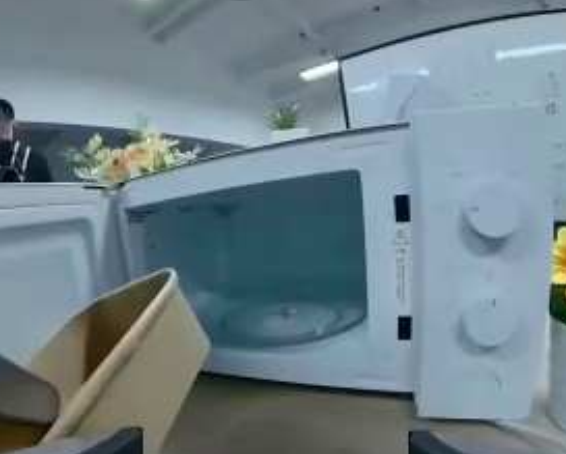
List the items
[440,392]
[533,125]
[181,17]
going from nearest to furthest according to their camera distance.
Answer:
[533,125] → [440,392] → [181,17]

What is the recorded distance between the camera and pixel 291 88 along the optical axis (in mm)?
4726

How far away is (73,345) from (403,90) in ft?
5.16

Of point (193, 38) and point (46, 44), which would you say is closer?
point (46, 44)

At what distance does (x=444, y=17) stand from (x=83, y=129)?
4439 mm

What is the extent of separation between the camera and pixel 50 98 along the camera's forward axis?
245.9cm

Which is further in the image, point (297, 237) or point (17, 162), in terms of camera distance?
point (17, 162)

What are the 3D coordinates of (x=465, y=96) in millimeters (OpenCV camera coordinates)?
(777, -580, 1238)

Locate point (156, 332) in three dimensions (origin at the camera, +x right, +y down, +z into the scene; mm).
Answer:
(-59, 48, 134)

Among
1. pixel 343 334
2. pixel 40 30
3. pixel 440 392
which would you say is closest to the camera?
pixel 440 392

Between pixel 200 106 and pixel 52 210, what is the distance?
4082mm

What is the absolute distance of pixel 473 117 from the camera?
0.648ft

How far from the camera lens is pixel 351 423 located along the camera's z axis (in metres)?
0.24

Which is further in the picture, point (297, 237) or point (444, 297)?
point (297, 237)

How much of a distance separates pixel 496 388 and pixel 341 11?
4.36 metres

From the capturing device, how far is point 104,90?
2911mm

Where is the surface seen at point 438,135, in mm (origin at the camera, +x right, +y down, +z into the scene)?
(108, -66, 209)

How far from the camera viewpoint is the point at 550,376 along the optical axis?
0.20 metres

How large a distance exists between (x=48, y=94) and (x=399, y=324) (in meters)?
3.42

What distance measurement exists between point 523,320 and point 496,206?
8.6 cm

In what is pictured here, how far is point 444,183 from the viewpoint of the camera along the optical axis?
21.0cm

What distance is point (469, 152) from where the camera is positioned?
0.658ft

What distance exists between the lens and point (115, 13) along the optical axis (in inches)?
112.19
